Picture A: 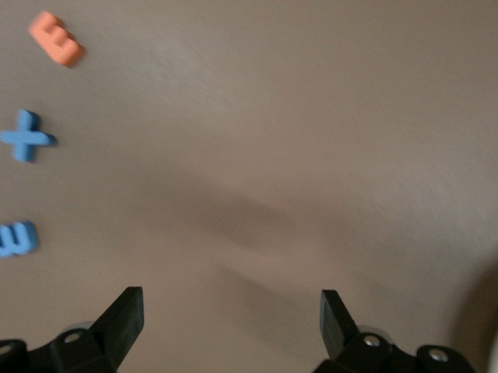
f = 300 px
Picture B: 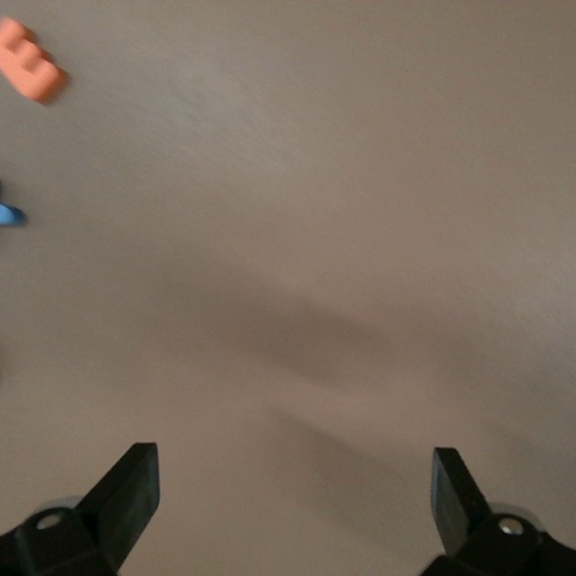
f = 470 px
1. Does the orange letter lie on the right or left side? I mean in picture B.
Left
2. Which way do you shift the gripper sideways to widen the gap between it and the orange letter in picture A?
Right
